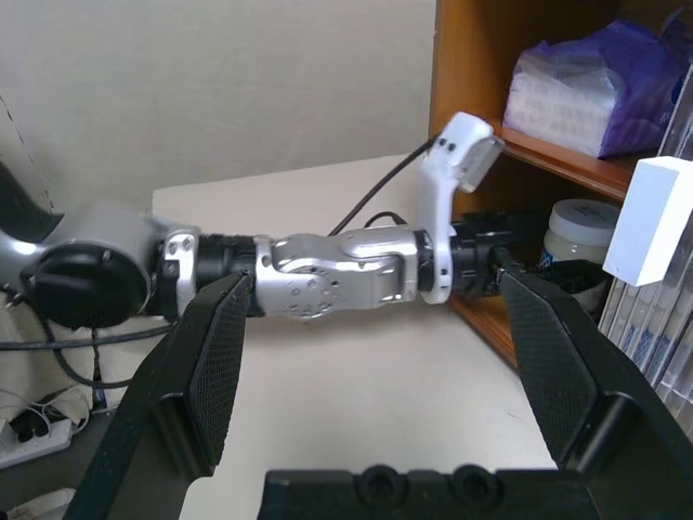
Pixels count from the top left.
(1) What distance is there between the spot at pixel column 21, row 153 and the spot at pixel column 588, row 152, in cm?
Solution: Estimated: 94.6 cm.
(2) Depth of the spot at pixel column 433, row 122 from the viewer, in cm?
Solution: Roughly 32.3 cm from the viewpoint.
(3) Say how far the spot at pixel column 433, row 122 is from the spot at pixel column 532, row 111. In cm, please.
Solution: Just about 7.0 cm.
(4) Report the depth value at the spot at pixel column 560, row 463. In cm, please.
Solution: 7.7 cm, roughly.
